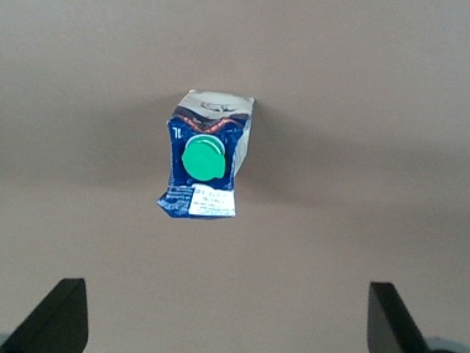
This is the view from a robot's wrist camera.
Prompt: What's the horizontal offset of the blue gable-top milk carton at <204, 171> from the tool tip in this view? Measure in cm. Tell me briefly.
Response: My estimate is 3.4 centimeters to the left.

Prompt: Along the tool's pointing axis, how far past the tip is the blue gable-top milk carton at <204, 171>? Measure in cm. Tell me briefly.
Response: 21.4 centimeters in the pointing direction.

